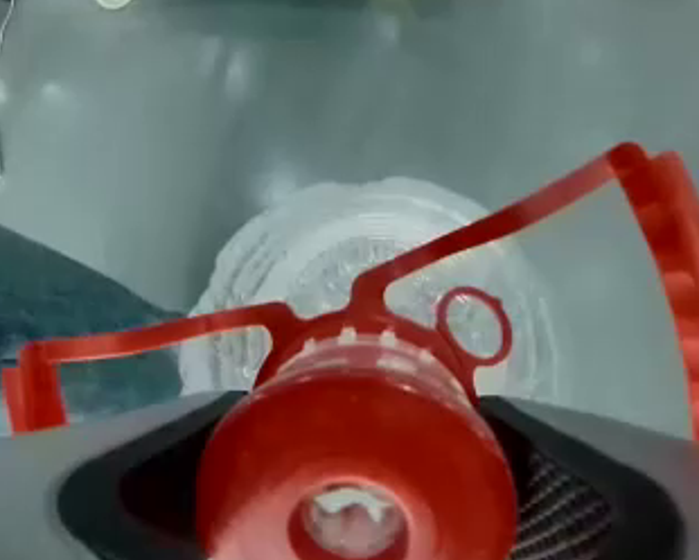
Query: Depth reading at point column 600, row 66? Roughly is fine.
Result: Roughly 545 mm from the viewpoint.
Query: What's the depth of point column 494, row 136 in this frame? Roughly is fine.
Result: It's about 567 mm away.
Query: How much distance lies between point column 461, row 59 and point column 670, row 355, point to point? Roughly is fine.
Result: Looks like 776 mm.
